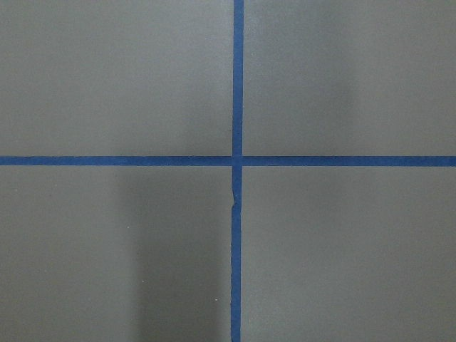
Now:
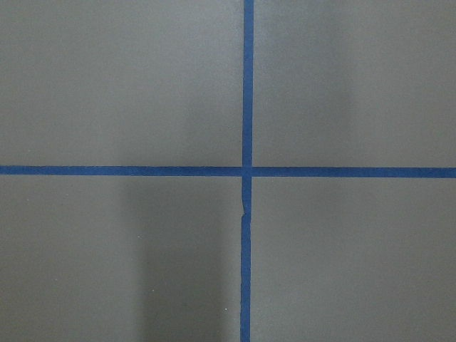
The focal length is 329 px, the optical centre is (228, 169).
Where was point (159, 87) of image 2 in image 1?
[148, 76]
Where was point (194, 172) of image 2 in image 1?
[184, 161]
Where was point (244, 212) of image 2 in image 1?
[234, 202]
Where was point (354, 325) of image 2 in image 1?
[345, 315]
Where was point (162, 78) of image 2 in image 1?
[151, 67]
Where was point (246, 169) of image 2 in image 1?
[236, 159]
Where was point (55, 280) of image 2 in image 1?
[44, 271]
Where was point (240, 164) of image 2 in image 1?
[230, 154]
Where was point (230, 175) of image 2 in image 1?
[220, 165]
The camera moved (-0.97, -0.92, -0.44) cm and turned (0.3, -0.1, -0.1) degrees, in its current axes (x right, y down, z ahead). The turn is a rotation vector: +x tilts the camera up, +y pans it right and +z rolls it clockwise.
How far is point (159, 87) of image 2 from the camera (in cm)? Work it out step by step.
Match in image 1: (148, 76)
Lens distortion: small
Without the rotation = (148, 76) rotated by (-0.3, 0.1, 0.1) degrees = (149, 78)
Parallax in x = 149 - 159 = -10 px
Pixels from centre = 149 - 228 = -79 px
Depth = (focal length × move right - pixels from centre × move ahead) / parallax = (329 × (-0.97) - (-79) × (-0.44)) / (-10) = (-319.13 - 34.76) / (-10) = -353.89 / (-10) = 35.4 cm
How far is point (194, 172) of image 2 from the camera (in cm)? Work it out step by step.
Match in image 1: (184, 161)
Lens distortion: small
Without the rotation = (184, 161) rotated by (-0.3, 0.1, 0.1) degrees = (185, 163)
Parallax in x = 185 - 194 = -9 px, too small to triangulate
Depth ≈ 34.3 cm
